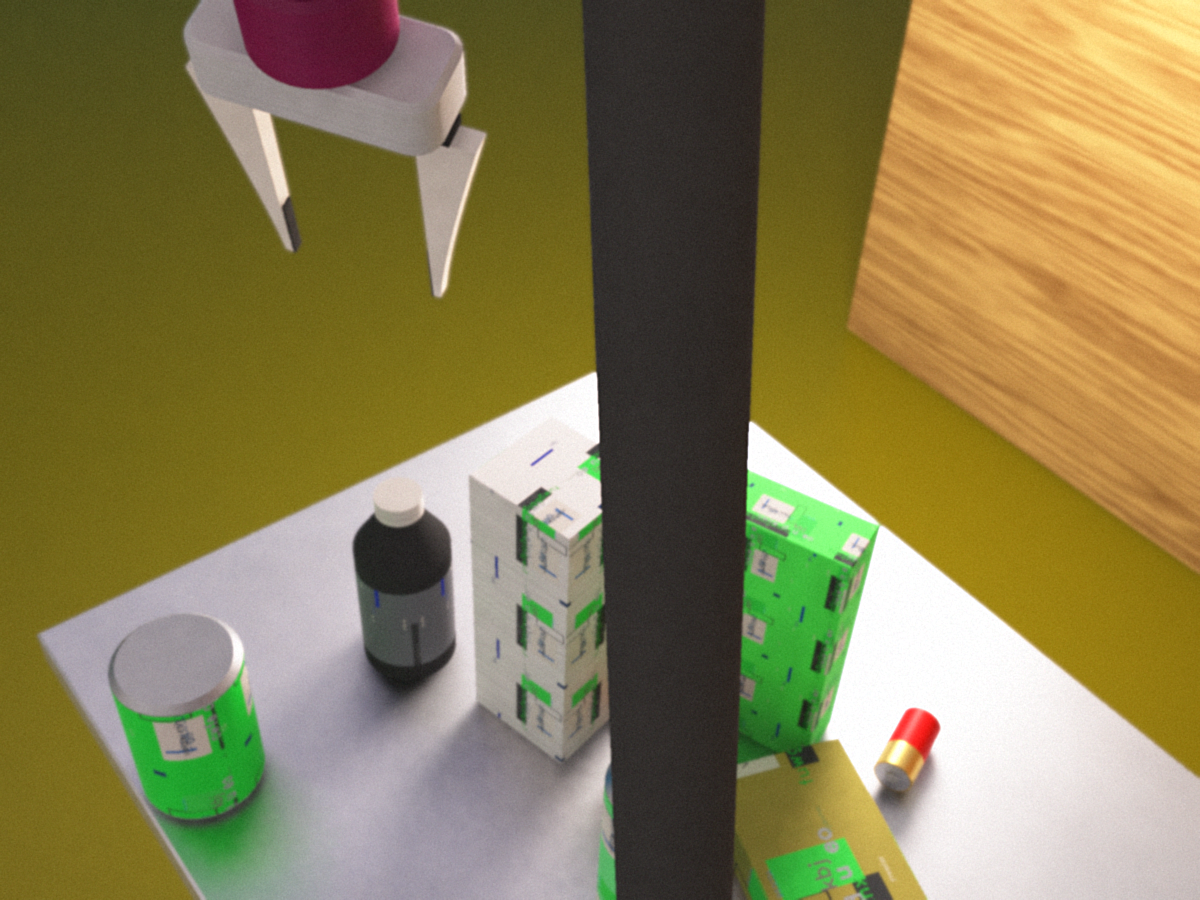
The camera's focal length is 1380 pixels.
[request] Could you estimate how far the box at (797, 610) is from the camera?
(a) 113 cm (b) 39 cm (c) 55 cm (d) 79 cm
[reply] (d)
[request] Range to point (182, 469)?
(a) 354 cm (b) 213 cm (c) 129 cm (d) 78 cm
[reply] (b)
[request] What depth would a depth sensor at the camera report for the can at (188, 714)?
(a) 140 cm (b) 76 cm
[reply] (b)
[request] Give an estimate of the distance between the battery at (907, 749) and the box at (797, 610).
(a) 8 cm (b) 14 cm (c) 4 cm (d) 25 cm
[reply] (b)
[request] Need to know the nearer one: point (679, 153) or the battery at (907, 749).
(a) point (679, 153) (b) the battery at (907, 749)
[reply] (a)
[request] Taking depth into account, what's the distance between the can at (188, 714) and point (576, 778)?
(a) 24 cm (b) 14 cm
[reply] (a)
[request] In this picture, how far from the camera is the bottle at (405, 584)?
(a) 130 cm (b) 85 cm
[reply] (b)
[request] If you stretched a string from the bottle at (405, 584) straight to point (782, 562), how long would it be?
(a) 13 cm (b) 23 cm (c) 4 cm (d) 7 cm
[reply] (b)
